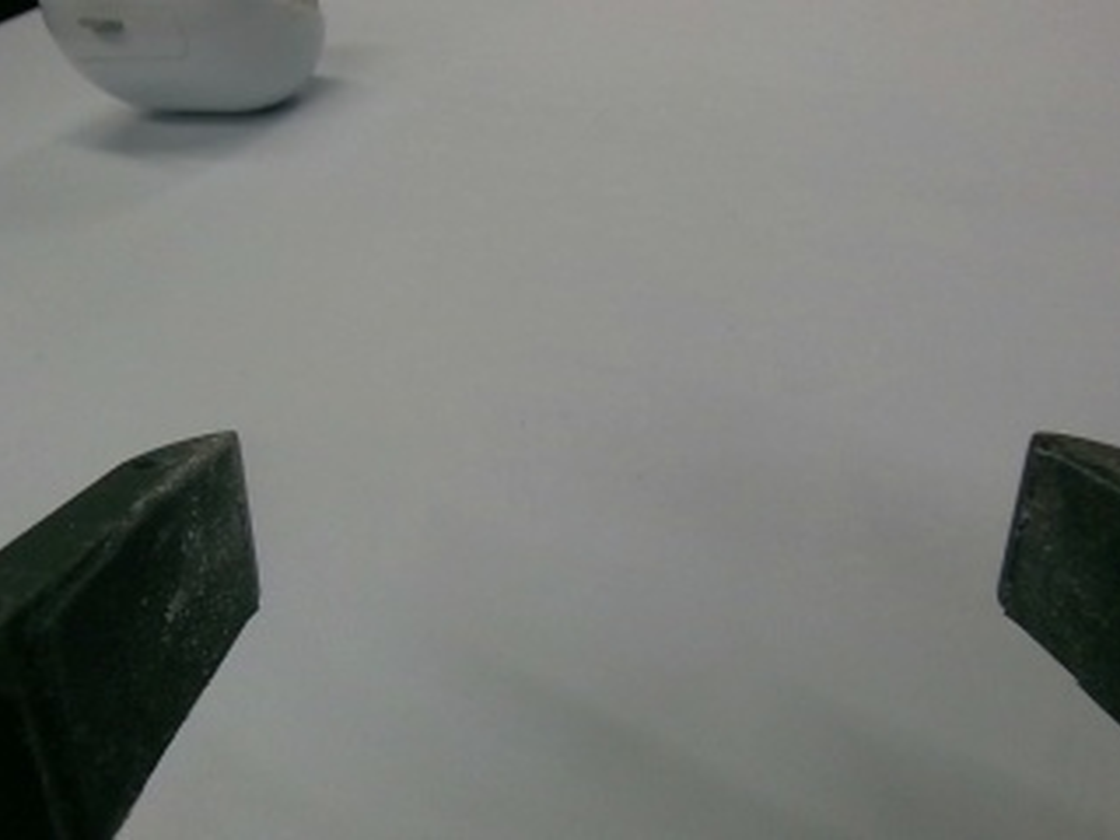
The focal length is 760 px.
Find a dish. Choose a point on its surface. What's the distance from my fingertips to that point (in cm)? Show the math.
Where the fingertips would meet: pixel (625, 463), depth ≈ 11.2 cm
Dish: pixel (183, 54), depth ≈ 34.0 cm
Forward = object depth - fingertip depth = 34.0 - 11.2 = 22.8 cm
Right of the fingertips ≈ -18.1 cm
Down from the fingertips ≈ -17.1 cm
Straight-line distance = √(forward² + right² + down²) = √(22.8² + (-18.1)² + (-17.1)²) = 33.8 cm
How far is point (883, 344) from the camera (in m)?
0.176
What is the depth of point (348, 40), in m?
0.473
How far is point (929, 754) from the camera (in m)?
0.110
